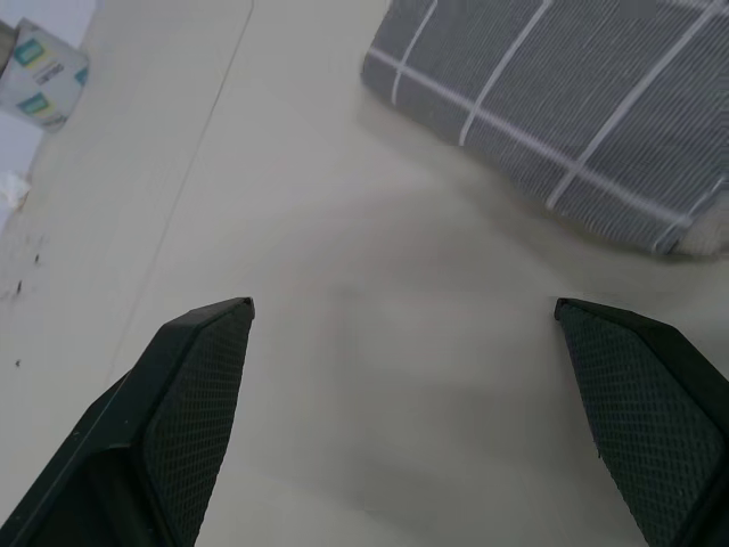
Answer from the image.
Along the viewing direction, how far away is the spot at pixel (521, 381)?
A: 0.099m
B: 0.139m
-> A: 0.099m
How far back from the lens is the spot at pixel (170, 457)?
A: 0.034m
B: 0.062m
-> B: 0.062m
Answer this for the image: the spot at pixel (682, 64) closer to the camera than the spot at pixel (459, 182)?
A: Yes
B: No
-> A: Yes
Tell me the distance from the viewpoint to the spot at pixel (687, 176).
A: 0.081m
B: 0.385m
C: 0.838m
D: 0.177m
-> A: 0.081m
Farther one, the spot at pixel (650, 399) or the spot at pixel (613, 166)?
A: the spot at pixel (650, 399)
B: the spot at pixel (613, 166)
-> B: the spot at pixel (613, 166)
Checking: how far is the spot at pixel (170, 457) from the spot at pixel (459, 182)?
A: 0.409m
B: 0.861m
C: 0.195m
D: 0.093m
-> D: 0.093m
